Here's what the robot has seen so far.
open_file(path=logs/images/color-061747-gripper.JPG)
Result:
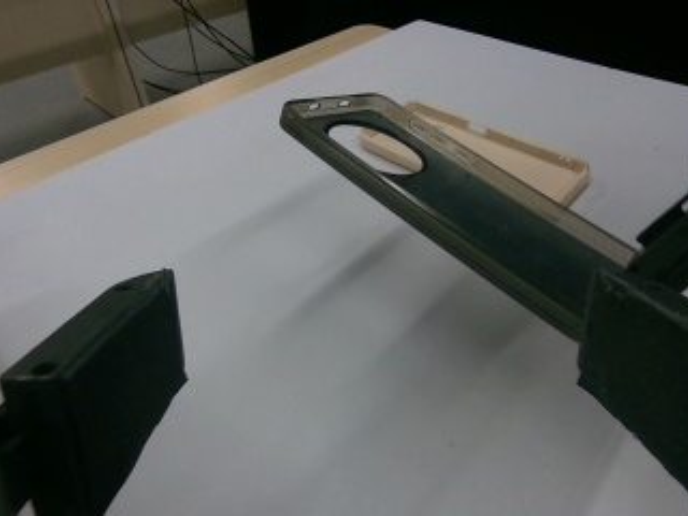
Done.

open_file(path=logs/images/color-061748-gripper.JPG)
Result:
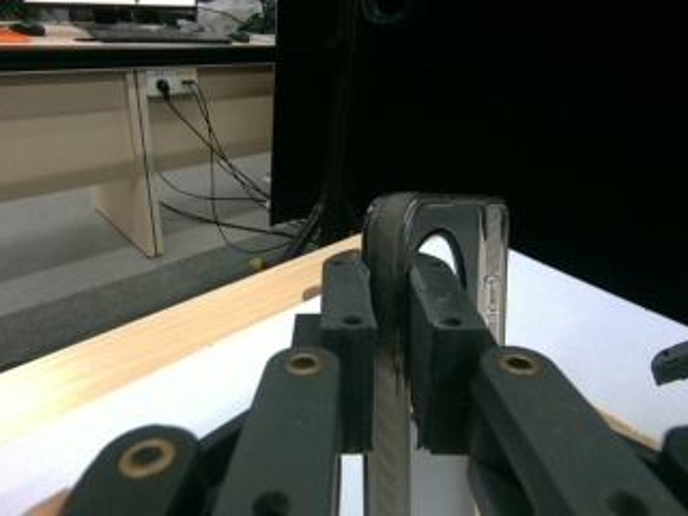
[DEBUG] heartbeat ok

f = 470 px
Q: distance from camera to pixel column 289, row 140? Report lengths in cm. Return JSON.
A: {"value_cm": 148.6}
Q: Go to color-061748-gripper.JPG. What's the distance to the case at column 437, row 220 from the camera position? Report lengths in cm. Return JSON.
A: {"value_cm": 11.7}
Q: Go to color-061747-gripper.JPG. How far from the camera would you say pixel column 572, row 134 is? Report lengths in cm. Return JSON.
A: {"value_cm": 39.6}
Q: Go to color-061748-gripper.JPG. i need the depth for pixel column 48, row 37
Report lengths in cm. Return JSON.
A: {"value_cm": 131.0}
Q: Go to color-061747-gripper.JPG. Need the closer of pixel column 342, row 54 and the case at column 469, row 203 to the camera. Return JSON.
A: {"value": "case at column 469, row 203"}
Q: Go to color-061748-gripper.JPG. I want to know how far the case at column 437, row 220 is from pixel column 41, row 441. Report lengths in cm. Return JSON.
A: {"value_cm": 32.9}
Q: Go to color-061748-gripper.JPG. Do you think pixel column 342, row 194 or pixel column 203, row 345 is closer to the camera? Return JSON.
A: {"value": "pixel column 203, row 345"}
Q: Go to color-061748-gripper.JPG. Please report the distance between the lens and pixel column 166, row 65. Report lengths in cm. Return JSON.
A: {"value_cm": 103.7}
